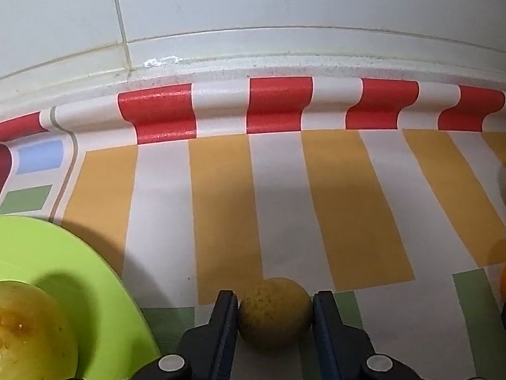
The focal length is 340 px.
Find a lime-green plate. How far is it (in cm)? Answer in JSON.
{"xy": [5, 247], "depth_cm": 12.7}
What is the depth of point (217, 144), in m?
0.196
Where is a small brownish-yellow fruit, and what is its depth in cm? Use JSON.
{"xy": [274, 320], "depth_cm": 10.8}
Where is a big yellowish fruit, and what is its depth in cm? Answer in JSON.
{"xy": [16, 348], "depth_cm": 7.1}
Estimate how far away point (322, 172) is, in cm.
18.4
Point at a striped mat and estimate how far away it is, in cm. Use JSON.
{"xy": [224, 199], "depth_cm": 17.0}
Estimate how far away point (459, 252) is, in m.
0.151
